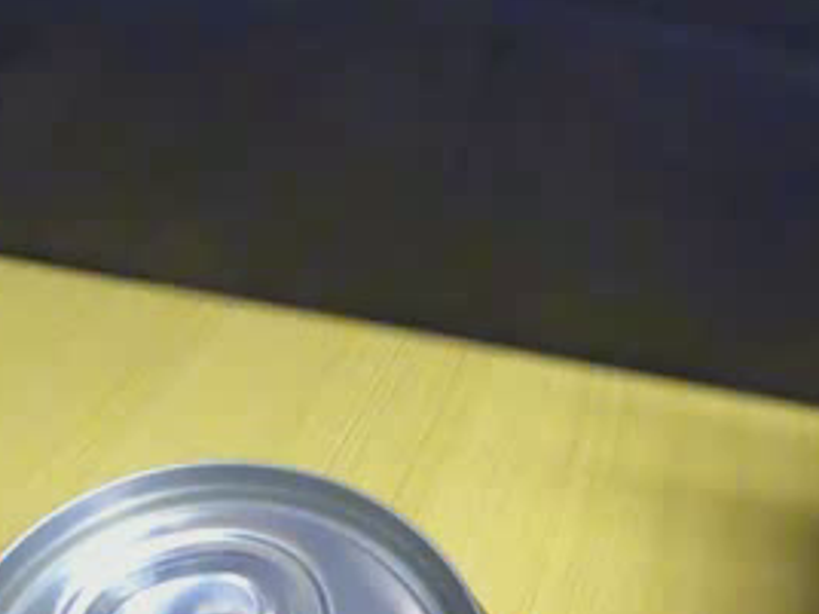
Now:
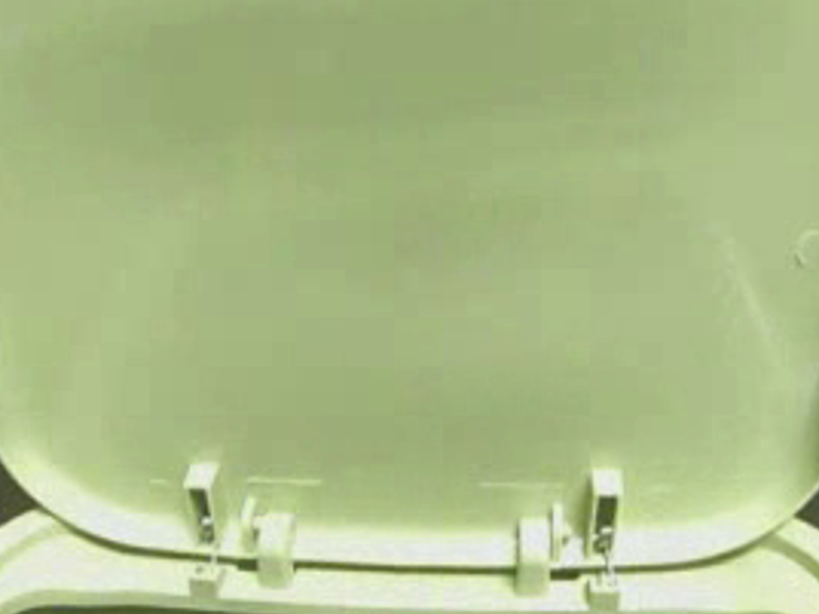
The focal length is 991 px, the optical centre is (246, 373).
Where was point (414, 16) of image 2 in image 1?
out of view
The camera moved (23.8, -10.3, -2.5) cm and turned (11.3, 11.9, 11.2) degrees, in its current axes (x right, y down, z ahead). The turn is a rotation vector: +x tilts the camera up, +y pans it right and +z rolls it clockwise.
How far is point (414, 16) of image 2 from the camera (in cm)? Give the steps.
Match in image 1: out of view, so can't triangulate
Depth by eye ~ 15.4 cm
